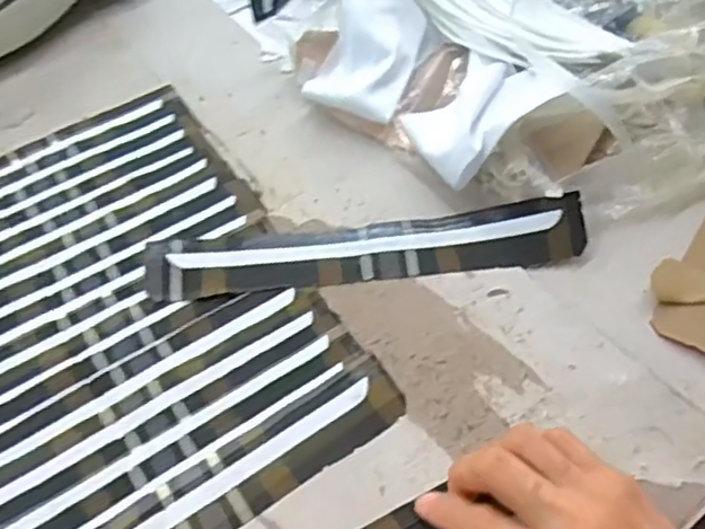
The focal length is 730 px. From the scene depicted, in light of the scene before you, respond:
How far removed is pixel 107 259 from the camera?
43.9 cm

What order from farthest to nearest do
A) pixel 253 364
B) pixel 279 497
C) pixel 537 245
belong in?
pixel 537 245
pixel 253 364
pixel 279 497

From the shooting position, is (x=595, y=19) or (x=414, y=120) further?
(x=595, y=19)

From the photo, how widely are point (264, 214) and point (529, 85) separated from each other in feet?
0.62

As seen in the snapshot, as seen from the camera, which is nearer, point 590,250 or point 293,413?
point 293,413

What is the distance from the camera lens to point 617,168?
46.4 centimetres

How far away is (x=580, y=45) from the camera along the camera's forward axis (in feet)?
1.62

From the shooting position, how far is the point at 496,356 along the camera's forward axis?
0.41 metres

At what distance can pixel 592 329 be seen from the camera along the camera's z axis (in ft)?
1.35

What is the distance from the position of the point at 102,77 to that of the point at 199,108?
7.7 cm

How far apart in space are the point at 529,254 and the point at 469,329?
65 mm

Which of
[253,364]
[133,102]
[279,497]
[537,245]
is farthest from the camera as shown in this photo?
[133,102]

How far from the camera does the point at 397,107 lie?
48.4cm

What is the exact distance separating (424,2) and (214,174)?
0.20 meters

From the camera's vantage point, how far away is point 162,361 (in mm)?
403

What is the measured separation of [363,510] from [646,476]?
0.470 ft

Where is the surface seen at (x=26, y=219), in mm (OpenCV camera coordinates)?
(-202, -28, 457)

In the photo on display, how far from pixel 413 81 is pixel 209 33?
0.536 ft

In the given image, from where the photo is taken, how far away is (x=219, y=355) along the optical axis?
1.326ft

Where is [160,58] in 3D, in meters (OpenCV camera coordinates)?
(-0.140, -0.151, 0.536)

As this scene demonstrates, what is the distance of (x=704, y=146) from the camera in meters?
0.45

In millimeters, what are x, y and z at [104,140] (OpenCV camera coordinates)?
(-167, -84, 494)

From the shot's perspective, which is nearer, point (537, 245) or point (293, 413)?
point (293, 413)
